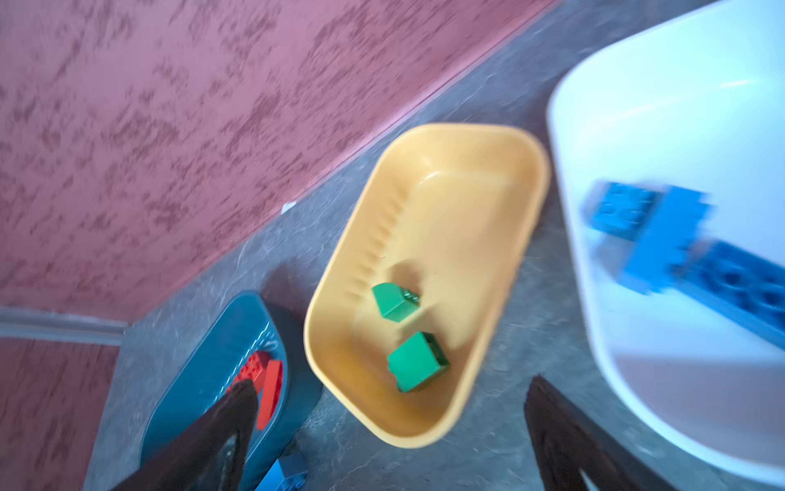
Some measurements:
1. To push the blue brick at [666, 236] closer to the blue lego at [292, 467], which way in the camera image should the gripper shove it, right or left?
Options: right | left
left
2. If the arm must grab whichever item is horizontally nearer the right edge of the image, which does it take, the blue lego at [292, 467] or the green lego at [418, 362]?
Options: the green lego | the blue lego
the green lego
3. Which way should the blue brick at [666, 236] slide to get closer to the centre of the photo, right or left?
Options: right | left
left
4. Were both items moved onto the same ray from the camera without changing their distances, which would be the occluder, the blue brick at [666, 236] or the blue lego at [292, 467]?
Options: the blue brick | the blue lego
the blue brick
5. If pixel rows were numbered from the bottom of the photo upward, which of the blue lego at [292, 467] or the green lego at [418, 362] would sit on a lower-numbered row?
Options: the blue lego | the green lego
the blue lego
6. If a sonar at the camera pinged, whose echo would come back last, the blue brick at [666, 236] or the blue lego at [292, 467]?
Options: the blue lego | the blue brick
the blue lego
